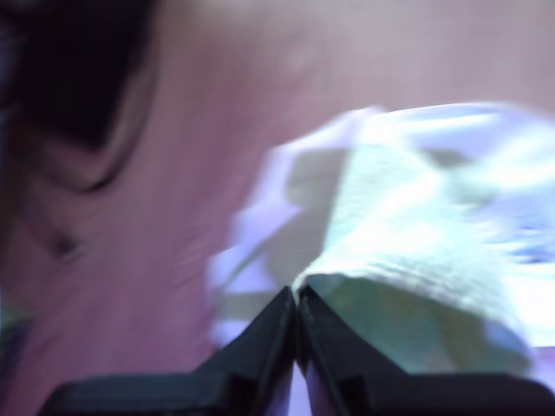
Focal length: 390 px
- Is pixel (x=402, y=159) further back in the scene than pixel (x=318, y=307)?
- Yes
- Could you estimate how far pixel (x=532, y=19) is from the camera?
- 19.8 cm
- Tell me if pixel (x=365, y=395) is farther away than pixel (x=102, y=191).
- No
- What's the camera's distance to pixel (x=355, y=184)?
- 22.0 cm
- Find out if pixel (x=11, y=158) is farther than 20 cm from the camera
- Yes
